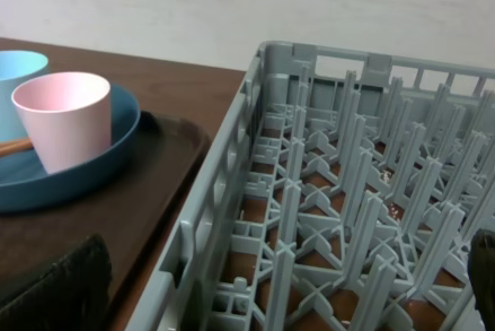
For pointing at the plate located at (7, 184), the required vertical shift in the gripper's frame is down.
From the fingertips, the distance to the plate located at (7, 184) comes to 26.5 centimeters.
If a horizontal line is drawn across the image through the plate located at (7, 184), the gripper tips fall below it.
